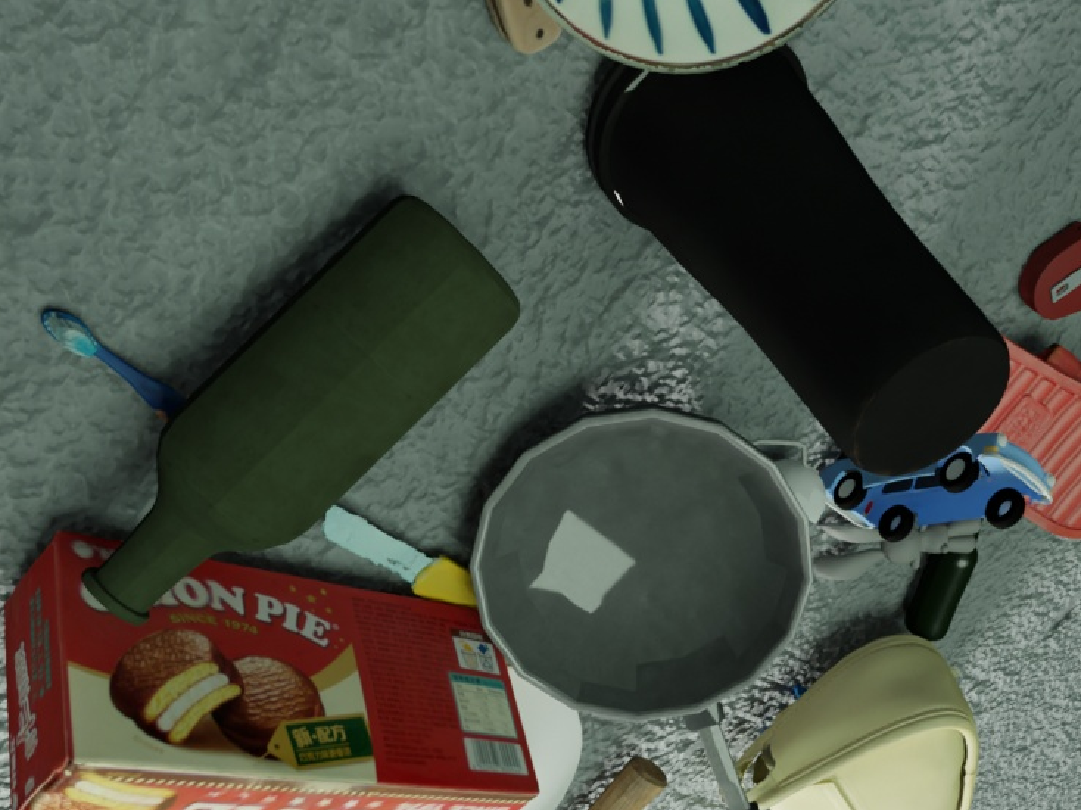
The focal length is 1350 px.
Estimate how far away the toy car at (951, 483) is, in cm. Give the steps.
Edge pixels: (834, 507), (1046, 471)
Physical span ≈ 12.5 cm
Span in the image = sqrt((1046 - 834)^2 + (507 - 471)^2) = 215 px
Distance from the camera = focal length * physical span / span in the image = 1350 * 12.5 / 215 = 78.5 cm
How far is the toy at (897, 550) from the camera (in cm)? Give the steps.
Edge pixels: (824, 556), (971, 551)
Physical span ≈ 9.6 cm
Span in the image = sqrt((971 - 824)^2 + (556 - 551)^2) = 147 px
Distance from the camera = focal length * physical span / span in the image = 1350 * 9.6 / 147 = 88.2 cm
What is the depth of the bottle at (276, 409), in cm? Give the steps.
Edge pixels: (105, 610), (472, 243)
Physical span ≈ 21.6 cm
Span in the image = sqrt((472 - 105)^2 + (610 - 243)^2) = 519 px
Distance from the camera = focal length * physical span / span in the image = 1350 * 21.6 / 519 = 56.2 cm
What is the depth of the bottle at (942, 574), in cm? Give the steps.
Edge pixels: (960, 522), (922, 638)
Physical span ≈ 8.5 cm
Span in the image = sqrt((960 - 922)^2 + (638 - 522)^2) = 122 px
Distance from the camera = focal length * physical span / span in the image = 1350 * 8.5 / 122 = 94.1 cm
